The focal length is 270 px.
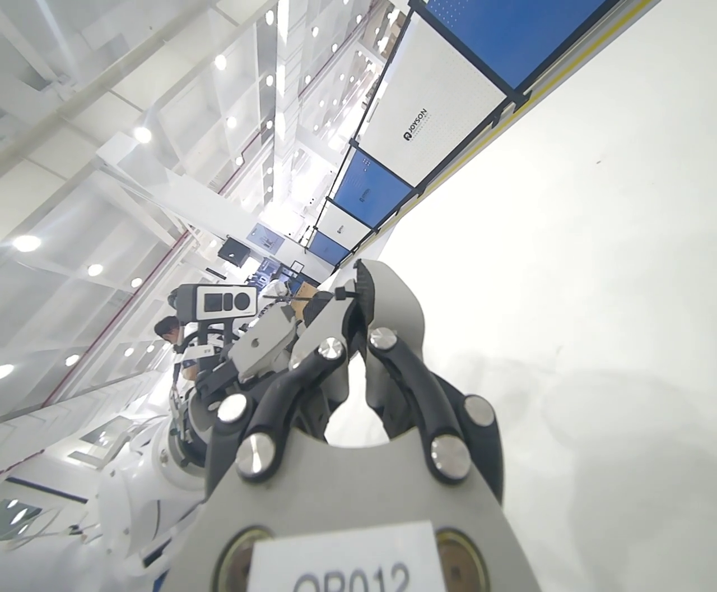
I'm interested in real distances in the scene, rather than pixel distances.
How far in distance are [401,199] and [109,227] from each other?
21.516 feet

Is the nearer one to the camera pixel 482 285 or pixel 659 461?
pixel 659 461

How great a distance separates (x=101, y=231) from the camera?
541.2 cm

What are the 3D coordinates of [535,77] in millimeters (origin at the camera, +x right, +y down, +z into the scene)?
(1241, -1464, 1822)

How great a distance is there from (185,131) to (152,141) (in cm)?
75.0

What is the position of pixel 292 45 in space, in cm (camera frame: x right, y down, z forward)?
(-170.4, -572.3, 608.5)

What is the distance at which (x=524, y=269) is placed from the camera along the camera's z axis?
237mm

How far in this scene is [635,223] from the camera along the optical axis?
6.73 inches

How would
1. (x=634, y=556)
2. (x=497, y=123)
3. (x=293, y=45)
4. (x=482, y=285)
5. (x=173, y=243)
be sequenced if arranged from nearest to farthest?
(x=634, y=556) < (x=482, y=285) < (x=497, y=123) < (x=293, y=45) < (x=173, y=243)

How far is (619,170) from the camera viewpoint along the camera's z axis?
0.203 meters

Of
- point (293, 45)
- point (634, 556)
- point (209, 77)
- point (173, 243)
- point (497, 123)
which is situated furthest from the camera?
point (173, 243)

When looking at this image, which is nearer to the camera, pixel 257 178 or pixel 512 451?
pixel 512 451

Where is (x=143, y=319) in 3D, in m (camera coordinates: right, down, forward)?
(-6.534, 1.137, 7.383)

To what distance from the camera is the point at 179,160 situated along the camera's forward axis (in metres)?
5.608

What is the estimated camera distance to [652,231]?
0.159 meters

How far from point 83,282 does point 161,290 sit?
70.45 inches

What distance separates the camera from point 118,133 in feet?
13.719

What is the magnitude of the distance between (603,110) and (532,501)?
1.137 ft

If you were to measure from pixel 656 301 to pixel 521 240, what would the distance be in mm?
131

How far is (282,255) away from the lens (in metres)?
5.221

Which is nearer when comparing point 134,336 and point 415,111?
point 415,111

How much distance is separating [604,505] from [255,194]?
8.605 metres

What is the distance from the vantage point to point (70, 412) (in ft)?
19.137
